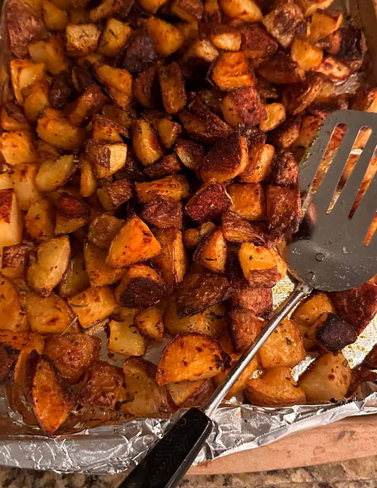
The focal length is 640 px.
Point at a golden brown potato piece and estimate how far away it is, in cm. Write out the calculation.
Location: (47, 392)
Edge pixels: (34, 350), (57, 428)
Span in the image = sqrt((57 - 34)^2 + (428 - 350)^2) = 81 px
Physical span: about 5.0 cm
Depth = focal length * physical span / span in the image = 640 * 5.0 / 81 = 39.5 cm
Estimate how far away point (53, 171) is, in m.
0.452
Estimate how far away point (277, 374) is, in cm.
42.3
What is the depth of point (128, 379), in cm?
41.7
